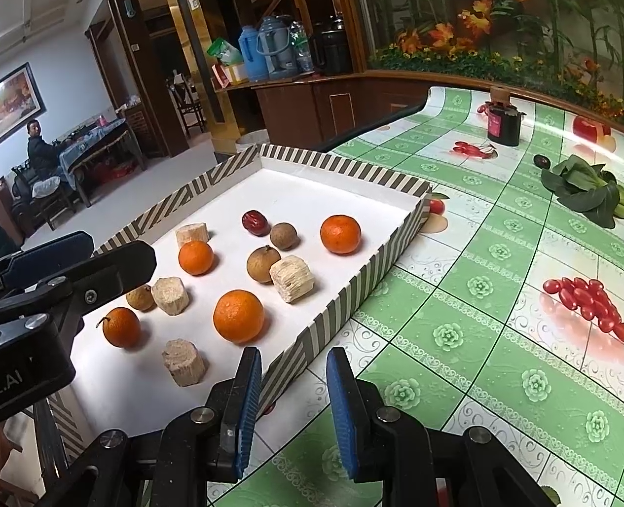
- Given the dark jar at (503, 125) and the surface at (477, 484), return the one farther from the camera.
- Farther: the dark jar at (503, 125)
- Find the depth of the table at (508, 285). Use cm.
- Approximately 19.7 cm.
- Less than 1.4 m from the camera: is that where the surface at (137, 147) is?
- Nope.
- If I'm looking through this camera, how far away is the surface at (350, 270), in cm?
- Roughly 23.2 cm.
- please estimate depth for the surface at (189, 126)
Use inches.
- Approximately 156.9 in.
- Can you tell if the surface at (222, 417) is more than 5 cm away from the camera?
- Yep.
